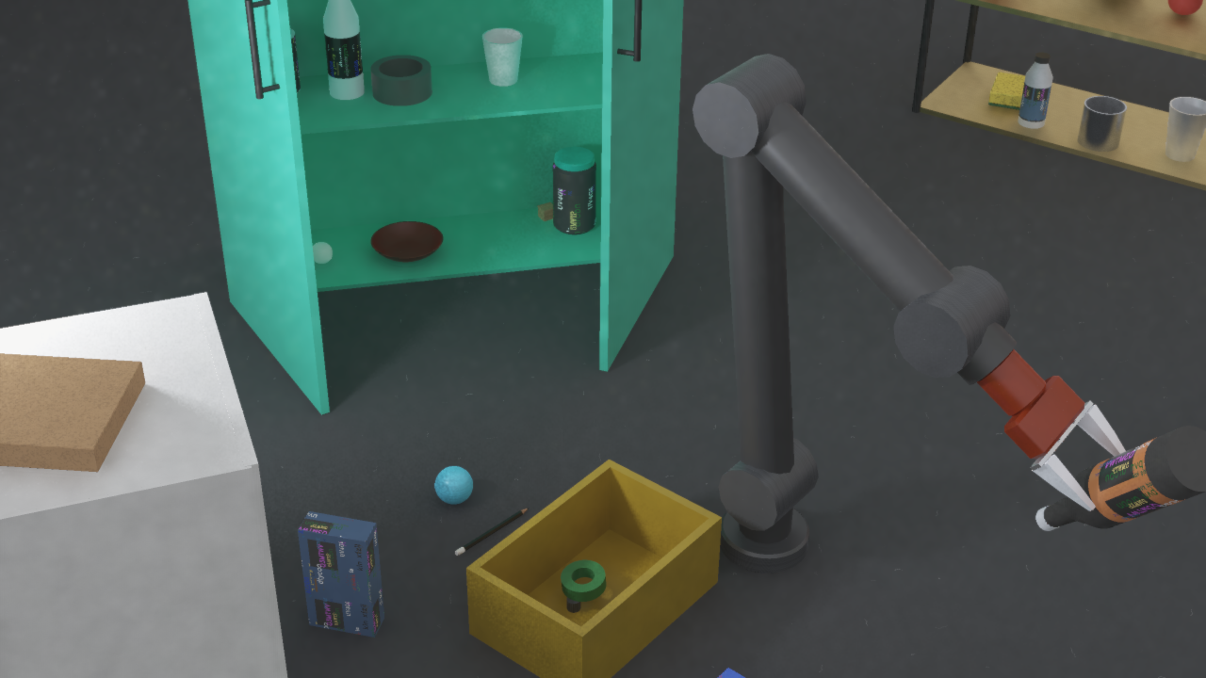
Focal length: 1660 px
nearest pick (the ball at (453, 485), the bottle at (1136, 482)): the bottle
the box at (341, 573) camera distance: 7 ft
which nearer the spot at (971, 249) vs the spot at (556, 551): the spot at (556, 551)
camera depth of the spot at (630, 496): 8 ft
depth difference (the spot at (1023, 201) farther than the spot at (282, 439)): 2 ft
sensor-to-spot at (525, 504) distance: 8 ft
